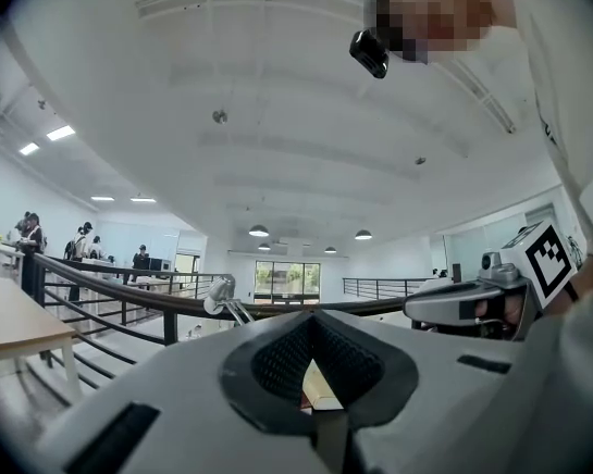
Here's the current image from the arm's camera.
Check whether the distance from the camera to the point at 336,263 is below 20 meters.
yep
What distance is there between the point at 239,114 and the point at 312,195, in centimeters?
Best guess: 300.7 centimeters.
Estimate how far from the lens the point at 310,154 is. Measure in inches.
Around 135.7 inches.
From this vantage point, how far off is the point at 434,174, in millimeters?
Close to 3325 millimeters.
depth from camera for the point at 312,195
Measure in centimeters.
I'd say 487.1 centimeters.
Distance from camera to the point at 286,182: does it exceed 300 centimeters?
yep
